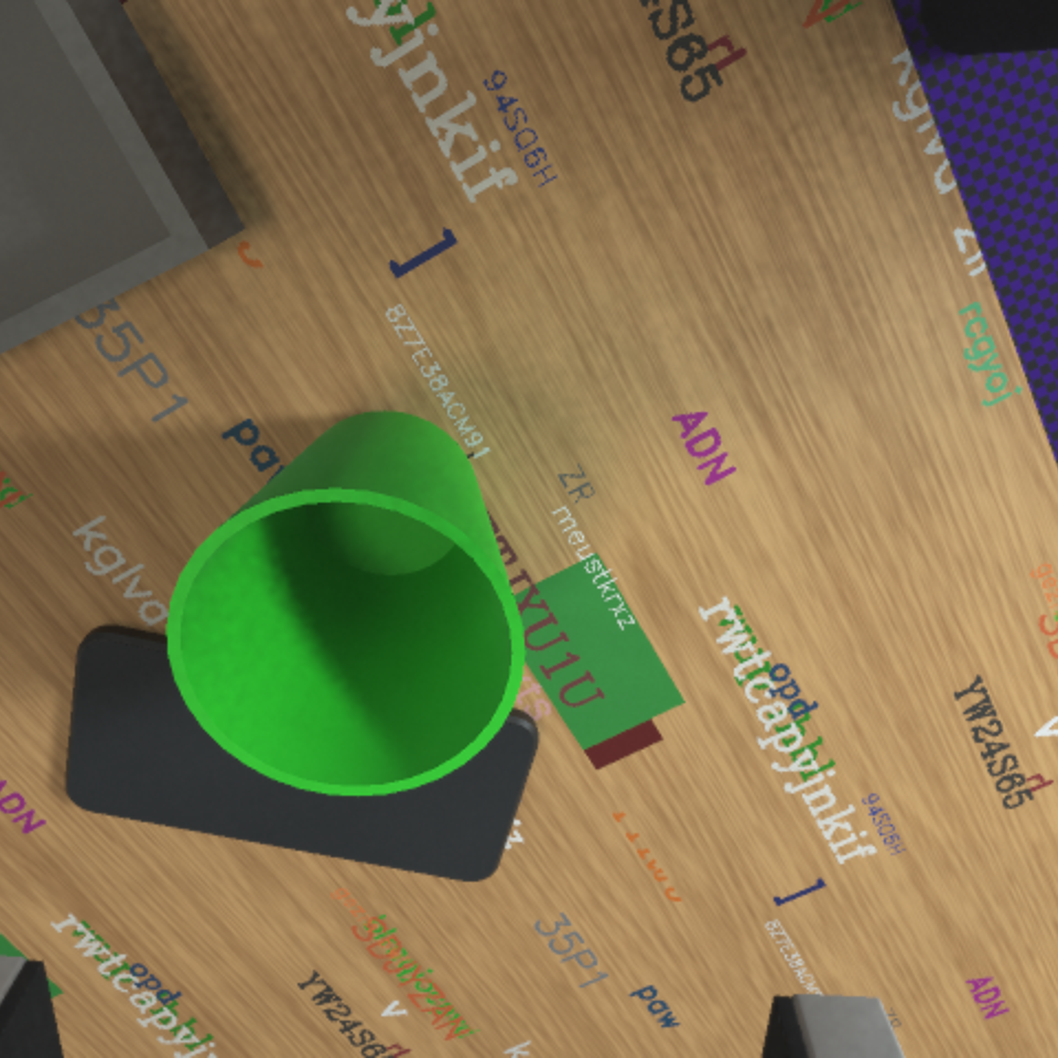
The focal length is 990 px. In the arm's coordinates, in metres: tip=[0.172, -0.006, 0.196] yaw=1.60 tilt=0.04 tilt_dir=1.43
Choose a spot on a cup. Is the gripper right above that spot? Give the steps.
Cup: pixel (353, 616)
Going straight down, the gripper lands at: (458, 493)
Offset right in the image ≈ -0.030 m
Offset up in the image ≈ -0.047 m
Image right, in the arm's axes = (cos(yaw), sin(yaw)) = (cos(1.60), sin(1.60)) = (-0.029, 1.000)
Image up, in the arm's axes = (-sin(yaw), cos(yaw)) = (-1.000, -0.029)
Move = offset right × image right + offset up × image up = -0.030 × (-0.029, 1.000) + (-0.047) × (-1.000, -0.029) = (0.048, -0.029) m
Target = tip + move = (0.172, -0.006) + (0.048, -0.029) = (0.220, -0.035) m
Distance to move = √(0.048² + (-0.029)²) = 0.056 m
Lined up (within 0.02 m)? 0.056 ≥ 0.02, so no
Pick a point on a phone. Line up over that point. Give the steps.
Phone: pixel (214, 794)
Going straight down, the gripper lands at: (458, 493)
Offset right in the image ≈ -0.083 m
Offset up in the image ≈ -0.130 m
Image right, in the arm's axes = (cos(yaw), sin(yaw)) = (cos(1.60), sin(1.60)) = (-0.029, 1.000)
Image up, in the arm's axes = (-sin(yaw), cos(yaw)) = (-1.000, -0.029)
Move = offset right × image right + offset up × image up = -0.083 × (-0.029, 1.000) + (-0.130) × (-1.000, -0.029) = (0.132, -0.079) m
Target = tip + move = (0.172, -0.006) + (0.132, -0.079) = (0.304, -0.085) m
Distance to move = √(0.132² + (-0.079)²) = 0.154 m
Lined up before the move (within 0.02 m)? 0.154 ≥ 0.02, so no
